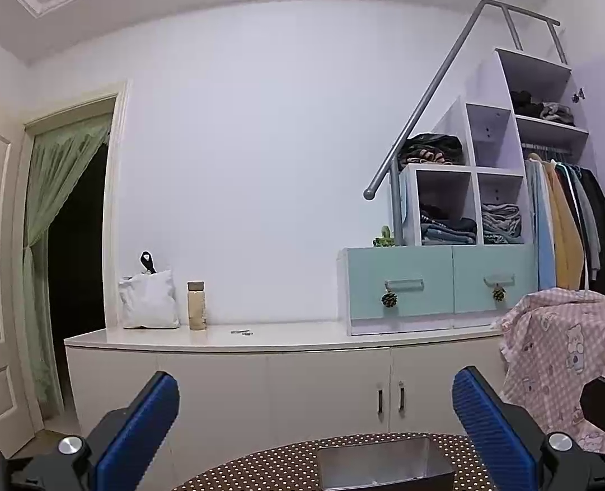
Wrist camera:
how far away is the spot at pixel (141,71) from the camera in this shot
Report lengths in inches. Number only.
63.4
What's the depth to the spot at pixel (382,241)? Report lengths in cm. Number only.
129.4
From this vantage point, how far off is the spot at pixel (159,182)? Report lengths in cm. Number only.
152.5
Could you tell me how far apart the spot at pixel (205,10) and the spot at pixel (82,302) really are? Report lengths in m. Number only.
1.951
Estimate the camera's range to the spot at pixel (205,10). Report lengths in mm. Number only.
1638
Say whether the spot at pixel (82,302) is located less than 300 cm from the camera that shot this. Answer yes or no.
Yes
